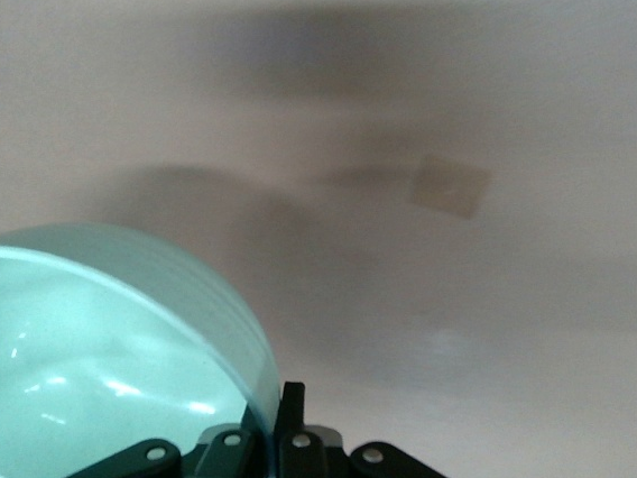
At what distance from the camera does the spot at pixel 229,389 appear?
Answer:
18.0 centimeters
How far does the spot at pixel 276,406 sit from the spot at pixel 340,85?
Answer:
12.4 centimeters
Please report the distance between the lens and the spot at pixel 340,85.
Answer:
17.7 centimeters
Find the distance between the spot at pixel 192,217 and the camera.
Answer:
22.3 centimeters
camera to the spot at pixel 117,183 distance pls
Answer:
22.1 centimeters
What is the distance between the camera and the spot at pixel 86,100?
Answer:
20.1 centimeters
